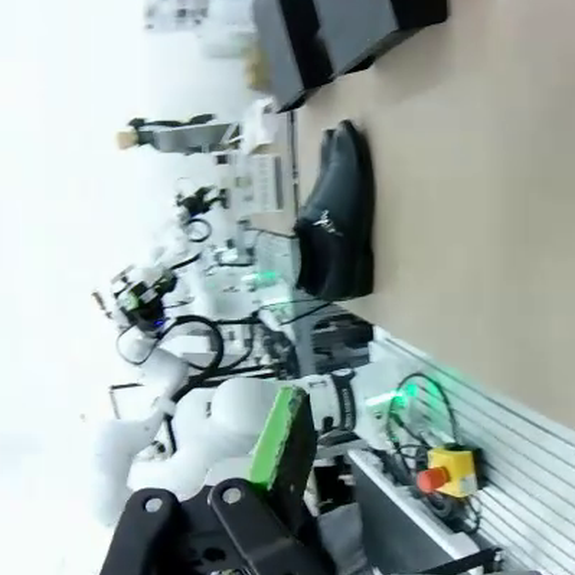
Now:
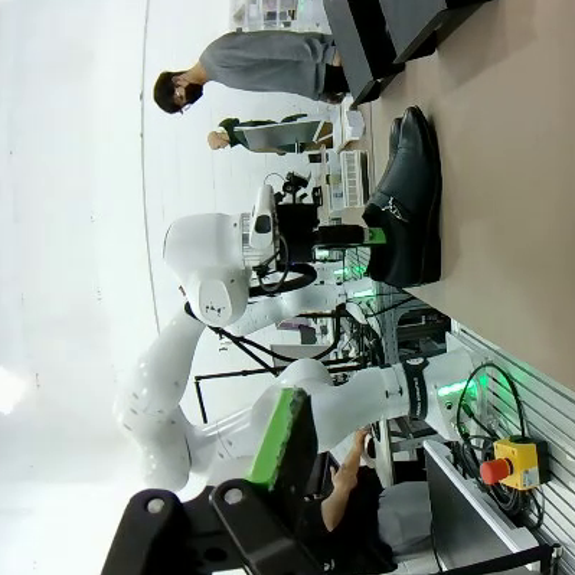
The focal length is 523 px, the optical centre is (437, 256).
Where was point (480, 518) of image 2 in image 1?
[415, 525]
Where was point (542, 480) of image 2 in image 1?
[479, 487]
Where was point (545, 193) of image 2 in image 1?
[493, 217]
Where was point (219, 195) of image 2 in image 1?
[127, 197]
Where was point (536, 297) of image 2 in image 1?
[482, 315]
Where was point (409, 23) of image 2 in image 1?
[351, 38]
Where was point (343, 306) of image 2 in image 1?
[257, 313]
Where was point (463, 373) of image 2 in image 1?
[391, 383]
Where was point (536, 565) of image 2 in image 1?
[480, 570]
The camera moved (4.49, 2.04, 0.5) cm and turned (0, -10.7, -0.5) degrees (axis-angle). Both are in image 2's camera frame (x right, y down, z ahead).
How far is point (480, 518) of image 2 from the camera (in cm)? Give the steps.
Same point in image 1: (415, 525)
Lens distortion: too large to triangulate
Depth by eye ≈ 93.3 cm
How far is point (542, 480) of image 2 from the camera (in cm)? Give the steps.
Same point in image 1: (479, 487)
Lens distortion: too large to triangulate
Depth by eye ≈ 78.4 cm
